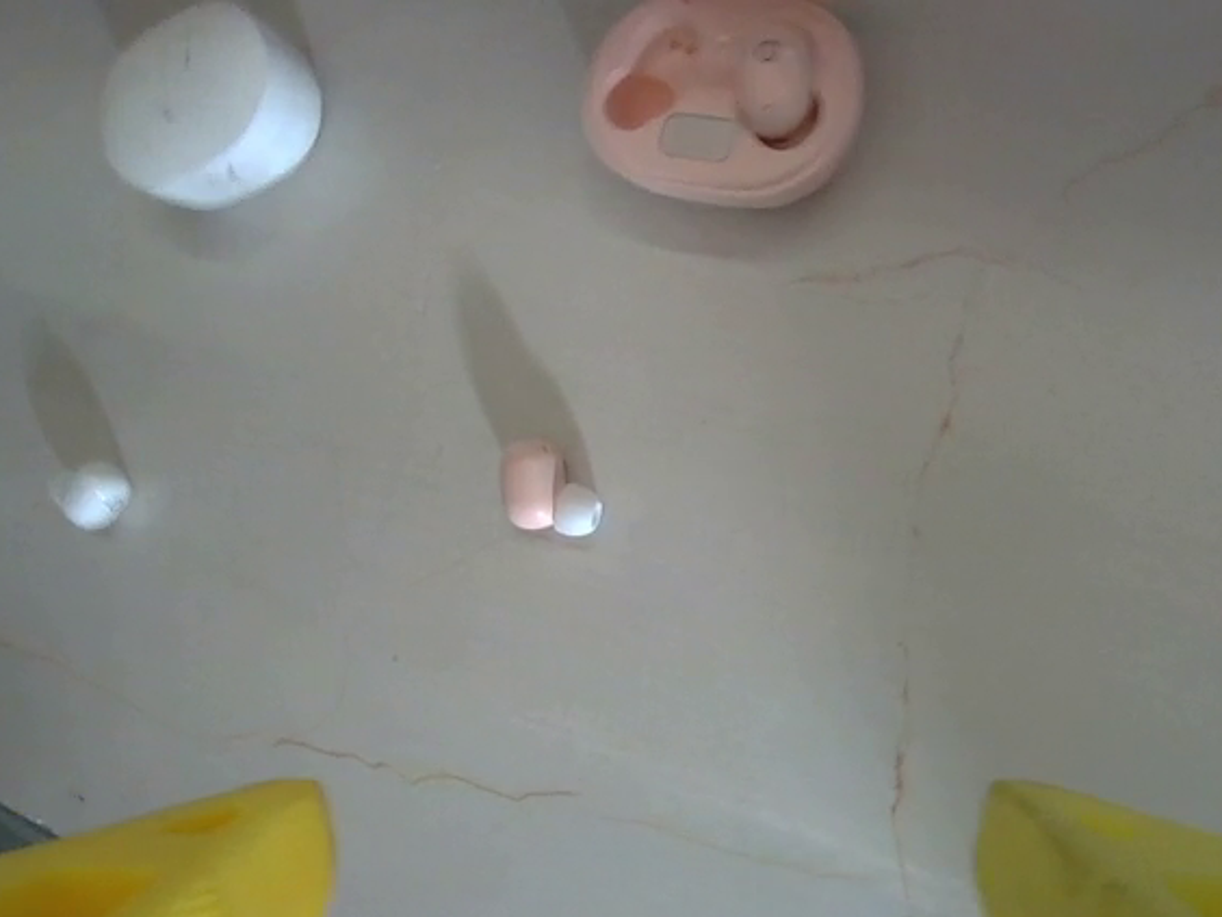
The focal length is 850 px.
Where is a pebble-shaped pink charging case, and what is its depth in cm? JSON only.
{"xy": [724, 98], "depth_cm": 17.2}
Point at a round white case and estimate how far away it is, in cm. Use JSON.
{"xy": [211, 105], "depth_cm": 21.0}
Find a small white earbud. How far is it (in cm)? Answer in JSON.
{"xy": [92, 495], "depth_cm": 25.1}
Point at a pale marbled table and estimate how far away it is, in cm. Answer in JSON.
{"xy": [1082, 545], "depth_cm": 16.8}
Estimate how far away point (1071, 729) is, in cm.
16.9
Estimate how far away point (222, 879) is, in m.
0.073
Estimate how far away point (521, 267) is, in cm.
21.0
